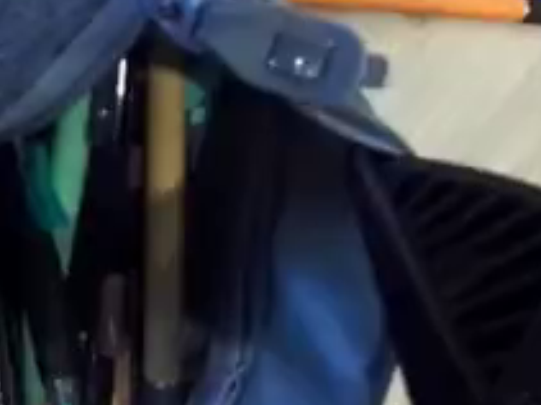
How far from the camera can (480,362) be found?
131 mm

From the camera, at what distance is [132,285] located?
0.801 ft

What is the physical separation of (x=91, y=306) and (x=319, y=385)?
0.203 feet

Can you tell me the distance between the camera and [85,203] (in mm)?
238

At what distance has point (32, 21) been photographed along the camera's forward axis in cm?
20.2

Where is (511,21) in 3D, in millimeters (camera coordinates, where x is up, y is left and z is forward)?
(63, -82, 336)

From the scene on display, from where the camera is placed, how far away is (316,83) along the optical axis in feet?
0.628

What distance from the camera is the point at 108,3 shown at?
0.201m

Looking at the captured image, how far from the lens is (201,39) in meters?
0.201

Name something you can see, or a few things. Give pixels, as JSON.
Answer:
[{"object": "yellow pen", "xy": [165, 206]}]

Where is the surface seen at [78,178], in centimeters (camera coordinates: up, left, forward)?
(0.6, 4.9, 23.6)

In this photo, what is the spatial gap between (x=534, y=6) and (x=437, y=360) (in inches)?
8.88

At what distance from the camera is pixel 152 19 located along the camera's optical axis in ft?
0.664
